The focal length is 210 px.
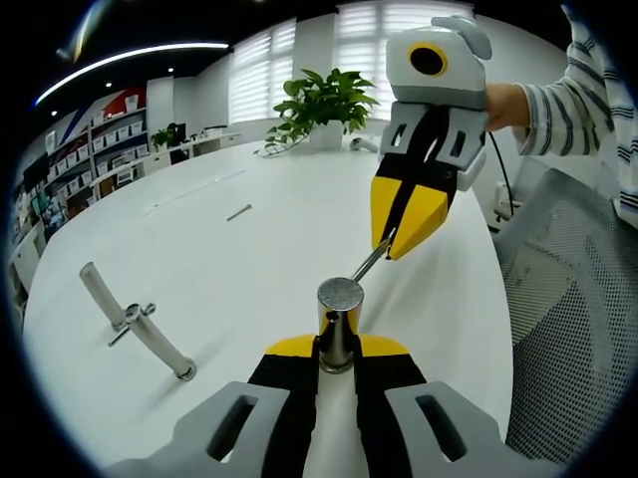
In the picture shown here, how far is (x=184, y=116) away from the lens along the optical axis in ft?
11.54

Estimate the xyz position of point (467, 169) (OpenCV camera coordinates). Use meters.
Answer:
(0.084, -0.047, 0.108)

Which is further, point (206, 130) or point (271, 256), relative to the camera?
point (206, 130)

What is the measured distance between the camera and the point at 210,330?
0.429 ft

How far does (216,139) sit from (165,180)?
2.80 meters

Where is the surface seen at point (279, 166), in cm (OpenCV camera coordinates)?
(-14.6, -21.1, 54.1)

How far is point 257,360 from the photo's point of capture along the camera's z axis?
0.383 feet

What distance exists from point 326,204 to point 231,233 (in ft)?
0.49

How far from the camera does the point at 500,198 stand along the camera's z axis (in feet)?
4.53

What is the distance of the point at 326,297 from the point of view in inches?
3.39

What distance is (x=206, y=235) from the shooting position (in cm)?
24.0

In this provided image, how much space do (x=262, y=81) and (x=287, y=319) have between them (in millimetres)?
3874

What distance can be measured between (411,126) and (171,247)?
0.29 metres

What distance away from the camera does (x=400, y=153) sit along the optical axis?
5.24 inches

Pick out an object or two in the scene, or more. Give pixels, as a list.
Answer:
- cotter pin (368, 263)

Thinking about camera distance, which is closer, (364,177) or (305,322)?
(305,322)

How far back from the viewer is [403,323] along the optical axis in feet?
0.49

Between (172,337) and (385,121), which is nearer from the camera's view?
(172,337)
